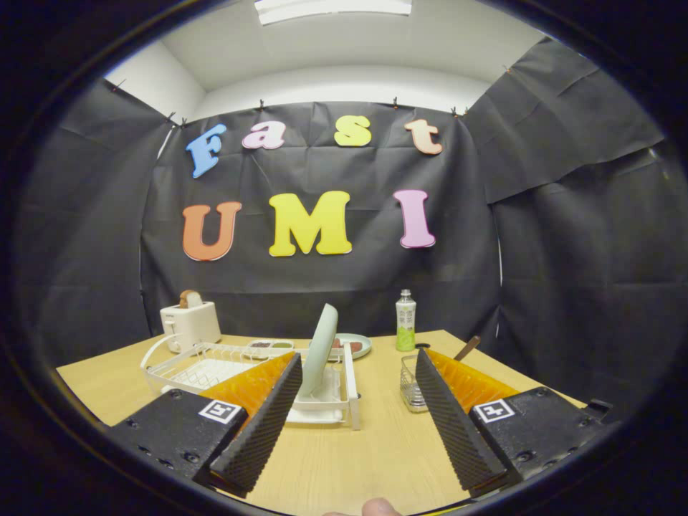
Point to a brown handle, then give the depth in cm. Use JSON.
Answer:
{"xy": [467, 348], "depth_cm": 30.2}

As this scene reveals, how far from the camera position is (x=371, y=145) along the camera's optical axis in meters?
1.03

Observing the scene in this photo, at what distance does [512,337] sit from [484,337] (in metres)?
0.15

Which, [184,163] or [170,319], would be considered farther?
[184,163]

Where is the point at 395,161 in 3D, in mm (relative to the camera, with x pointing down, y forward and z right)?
(-545, 1022, 242)

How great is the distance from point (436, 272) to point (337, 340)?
21.52 inches

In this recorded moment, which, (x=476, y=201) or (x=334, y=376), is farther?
(x=476, y=201)

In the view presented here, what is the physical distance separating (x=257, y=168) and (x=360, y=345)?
974 mm

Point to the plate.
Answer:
[324, 349]

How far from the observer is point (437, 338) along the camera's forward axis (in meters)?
0.69

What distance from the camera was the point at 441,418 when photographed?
0.07 metres

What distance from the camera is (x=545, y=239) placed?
2.154ft

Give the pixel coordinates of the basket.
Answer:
(412, 383)

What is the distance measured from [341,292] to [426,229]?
1.607 feet

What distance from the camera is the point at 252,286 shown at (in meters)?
0.92

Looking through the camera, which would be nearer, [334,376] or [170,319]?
[334,376]

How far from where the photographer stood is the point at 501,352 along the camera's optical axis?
85.9 centimetres

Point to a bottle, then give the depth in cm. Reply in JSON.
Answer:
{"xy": [405, 320], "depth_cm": 64.2}

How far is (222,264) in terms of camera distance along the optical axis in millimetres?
915

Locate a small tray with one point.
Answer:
[260,346]

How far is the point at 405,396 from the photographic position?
0.32 meters

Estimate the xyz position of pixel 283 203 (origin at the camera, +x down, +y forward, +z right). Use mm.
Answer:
(-273, 970, -269)

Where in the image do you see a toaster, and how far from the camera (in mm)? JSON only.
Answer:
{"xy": [190, 324], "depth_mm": 546}
